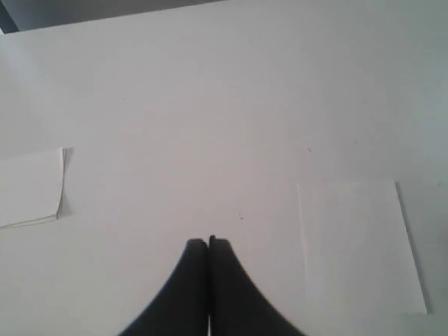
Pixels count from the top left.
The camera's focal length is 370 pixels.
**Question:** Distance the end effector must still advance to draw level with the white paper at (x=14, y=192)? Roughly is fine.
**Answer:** 0.33 meters

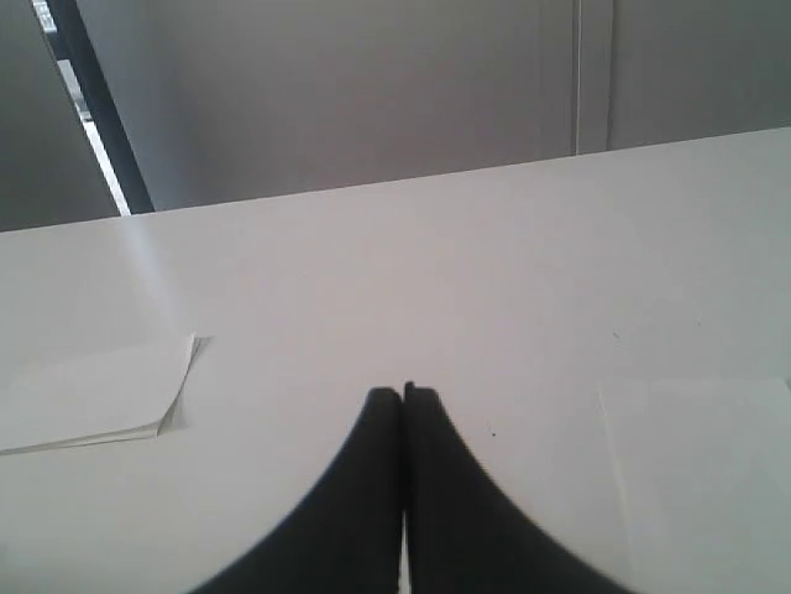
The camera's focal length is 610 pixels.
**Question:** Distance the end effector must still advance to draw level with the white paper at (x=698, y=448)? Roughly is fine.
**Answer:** 0.17 meters

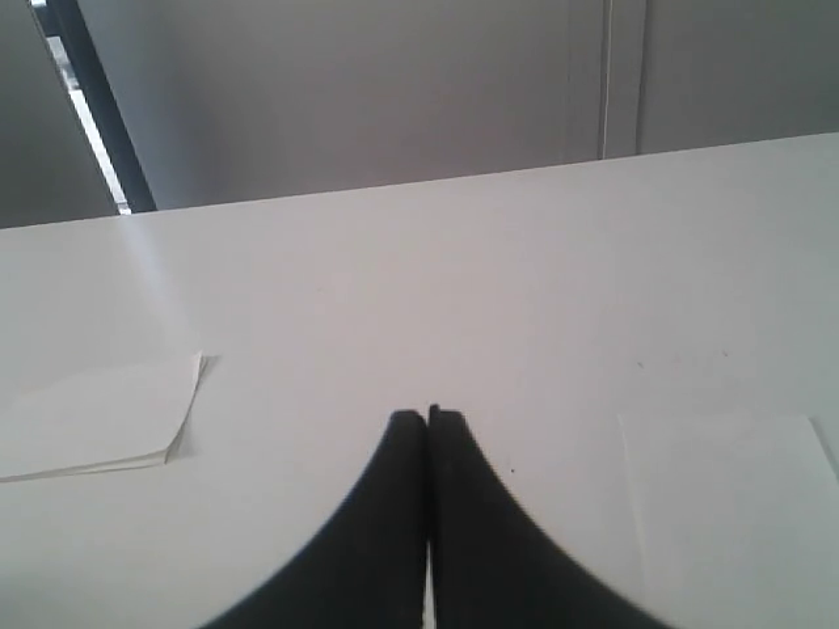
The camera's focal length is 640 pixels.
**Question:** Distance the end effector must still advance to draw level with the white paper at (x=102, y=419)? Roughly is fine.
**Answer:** 0.29 meters

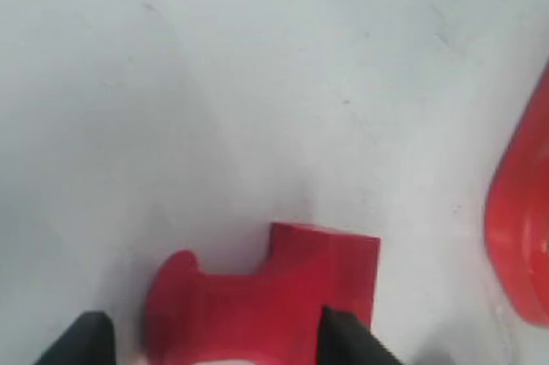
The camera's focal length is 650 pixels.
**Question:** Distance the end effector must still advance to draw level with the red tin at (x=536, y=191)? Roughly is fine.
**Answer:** 0.10 meters

